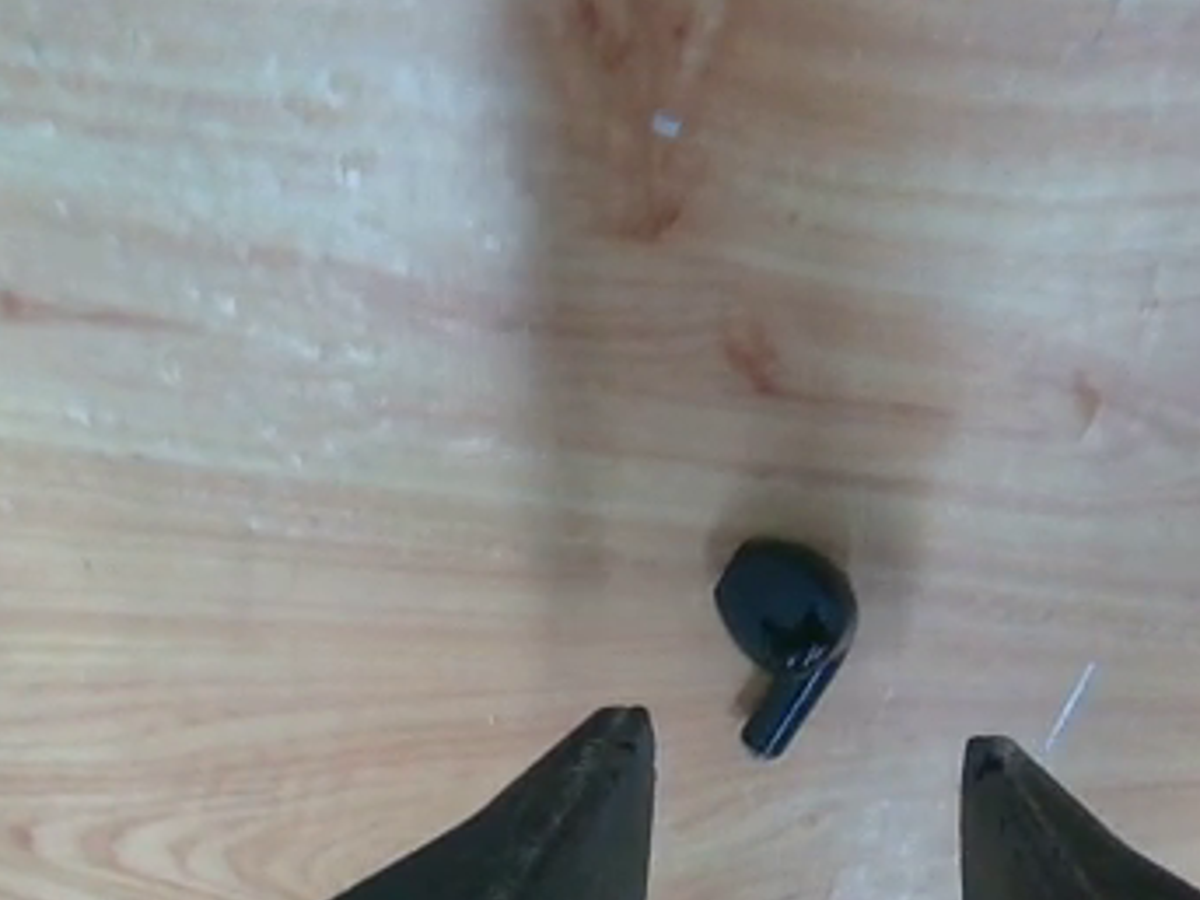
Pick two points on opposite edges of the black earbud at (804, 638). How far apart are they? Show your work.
Actual size ≈ 1.4 cm
Edges: (743, 651), (856, 628)
Size in the image = sqrt((856 - 743)^2 + (651 - 628)^2) = 115 px
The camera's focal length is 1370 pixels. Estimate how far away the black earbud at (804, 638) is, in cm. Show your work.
Depth = focal length * actual size / size in the image = 1370 * 1.4 / 115 = 16.7 cm
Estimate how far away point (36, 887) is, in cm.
19.1
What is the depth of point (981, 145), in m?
0.133
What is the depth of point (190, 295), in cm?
14.0
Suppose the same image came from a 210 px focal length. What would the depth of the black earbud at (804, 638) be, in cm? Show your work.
Depth = focal length * actual size / size in the image = 210 * 1.4 / 115 = 2.6 cm
